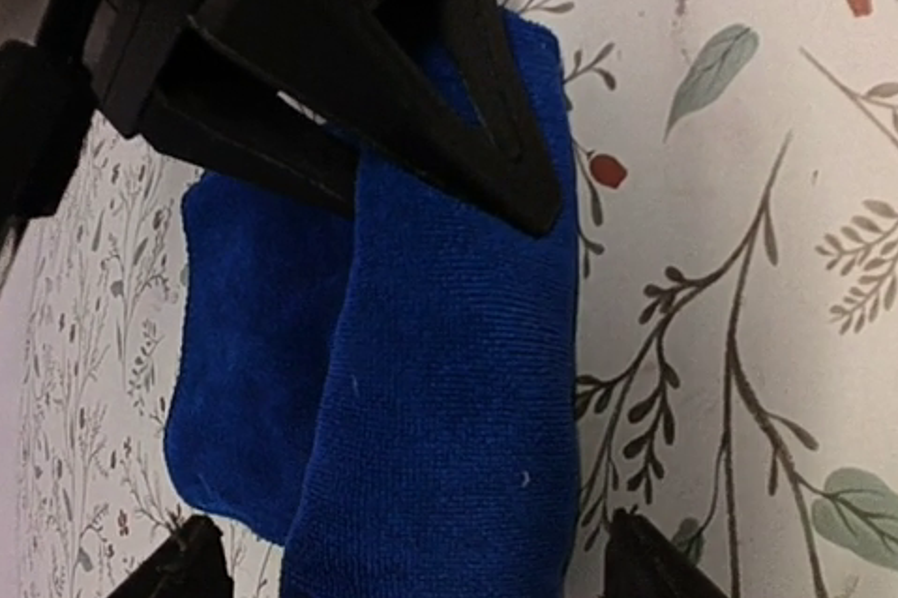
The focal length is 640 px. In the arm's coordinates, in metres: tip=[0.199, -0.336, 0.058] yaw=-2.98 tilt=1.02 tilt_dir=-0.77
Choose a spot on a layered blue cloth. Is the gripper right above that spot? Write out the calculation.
Layered blue cloth: pixel (430, 499)
Spot straight below the gripper: (478, 537)
Error right in the image: about -0.005 m
Error up in the image: about 0.007 m
Image right, in the arm's axes = (cos(yaw), sin(yaw)) = (cos(-2.98), sin(-2.98)) = (-0.987, -0.161)
Image up, in the arm's axes = (-sin(yaw), cos(yaw)) = (0.161, -0.987)
Move = error right * image right + error up * image up = -0.005 * (-0.987, -0.161) + 0.007 * (0.161, -0.987) = (0.006, -0.006) m
Goal = tip + move = (0.199, -0.336) + (0.006, -0.006) = (0.205, -0.342) m
Length of the move = sqrt(0.006^2 + (-0.006)^2) = 0.008 m
Lined up (within 0.02 m)? 0.008 < 0.02, so yes
